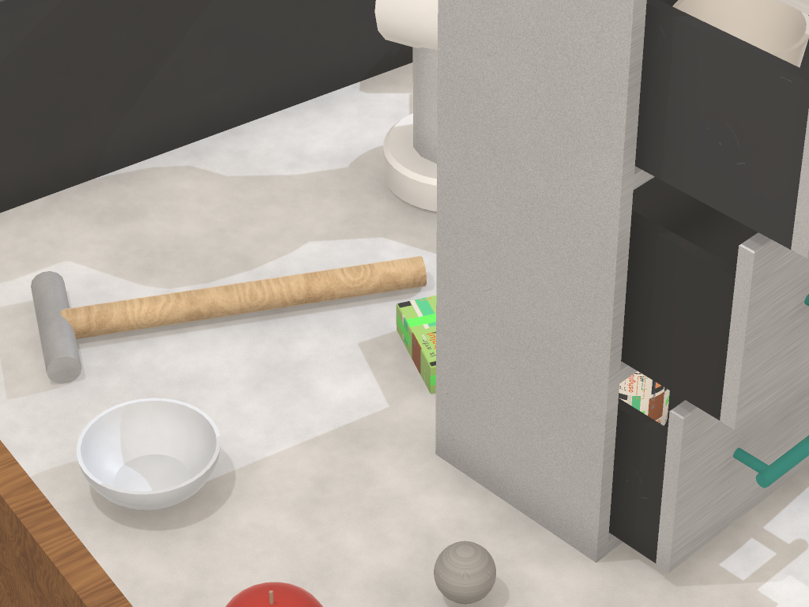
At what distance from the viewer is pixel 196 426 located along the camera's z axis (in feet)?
5.501

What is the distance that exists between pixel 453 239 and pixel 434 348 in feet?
0.678

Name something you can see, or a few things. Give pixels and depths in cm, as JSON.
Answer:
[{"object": "hammer", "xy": [200, 304], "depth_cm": 179.8}, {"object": "ball", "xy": [464, 572], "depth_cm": 154.2}]

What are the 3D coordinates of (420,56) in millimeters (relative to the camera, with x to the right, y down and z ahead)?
(13, -203, 1871)

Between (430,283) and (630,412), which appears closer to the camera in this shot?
(630,412)

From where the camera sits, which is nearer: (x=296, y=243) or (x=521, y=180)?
(x=521, y=180)

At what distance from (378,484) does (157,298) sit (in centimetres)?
25.8

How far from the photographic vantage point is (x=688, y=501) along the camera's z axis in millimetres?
1545

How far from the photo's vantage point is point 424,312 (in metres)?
1.778

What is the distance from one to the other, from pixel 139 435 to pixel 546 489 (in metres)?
0.309

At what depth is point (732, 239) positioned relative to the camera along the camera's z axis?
1.609 m

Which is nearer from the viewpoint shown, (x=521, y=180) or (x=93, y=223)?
(x=521, y=180)

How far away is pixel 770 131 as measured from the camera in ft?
4.305

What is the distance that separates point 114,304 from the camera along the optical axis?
1.791 m

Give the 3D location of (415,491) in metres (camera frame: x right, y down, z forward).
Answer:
(0.008, 0.137, 1.659)

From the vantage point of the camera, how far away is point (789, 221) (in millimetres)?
1334

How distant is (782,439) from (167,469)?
1.465 ft

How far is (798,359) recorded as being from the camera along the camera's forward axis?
1.473 m
